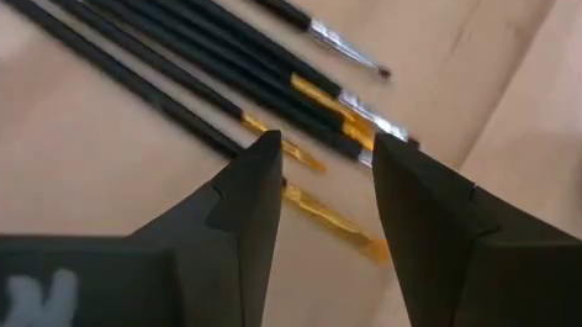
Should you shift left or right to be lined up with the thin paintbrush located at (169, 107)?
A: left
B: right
A

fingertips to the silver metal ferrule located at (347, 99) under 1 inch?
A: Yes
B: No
B

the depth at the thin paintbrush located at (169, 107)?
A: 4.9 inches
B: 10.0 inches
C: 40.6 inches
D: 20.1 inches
A

